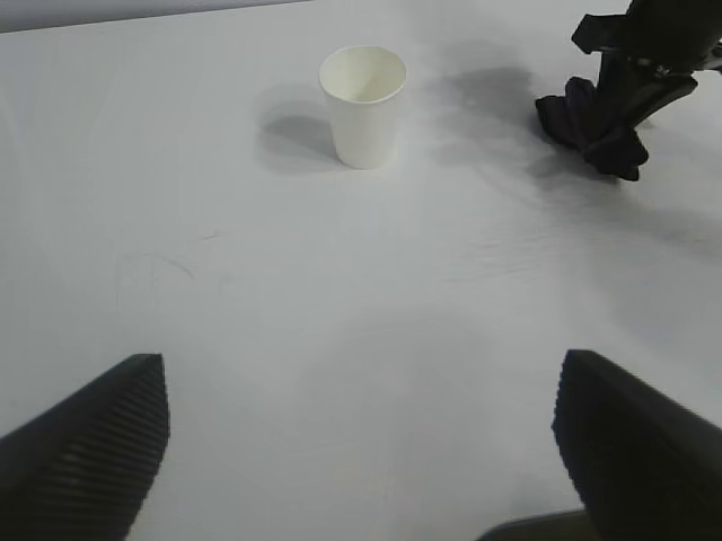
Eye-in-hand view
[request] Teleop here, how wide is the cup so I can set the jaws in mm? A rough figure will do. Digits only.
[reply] 55
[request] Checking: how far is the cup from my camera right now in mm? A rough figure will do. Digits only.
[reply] 498
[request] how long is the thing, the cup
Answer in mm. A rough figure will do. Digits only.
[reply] 99
